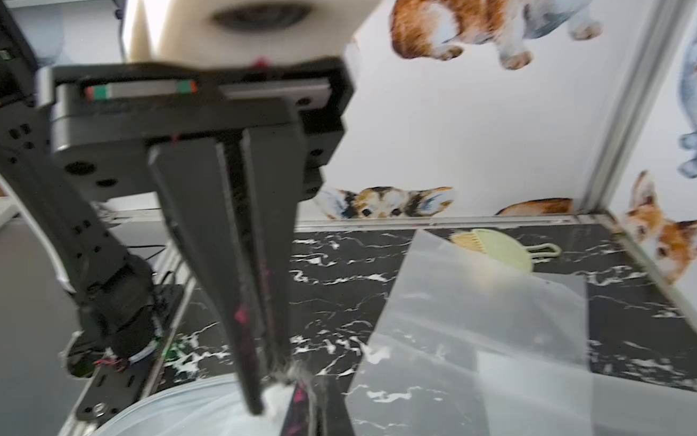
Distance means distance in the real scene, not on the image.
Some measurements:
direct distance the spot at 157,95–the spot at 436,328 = 48.3 centimetres
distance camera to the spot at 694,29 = 50.3 centimetres
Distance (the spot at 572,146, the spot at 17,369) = 93.5 centimetres
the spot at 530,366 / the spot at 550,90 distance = 40.1 centimetres
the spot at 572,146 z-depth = 65.9 centimetres
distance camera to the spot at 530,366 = 47.2 centimetres
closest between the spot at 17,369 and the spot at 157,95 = The spot at 157,95
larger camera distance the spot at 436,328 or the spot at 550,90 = The spot at 550,90
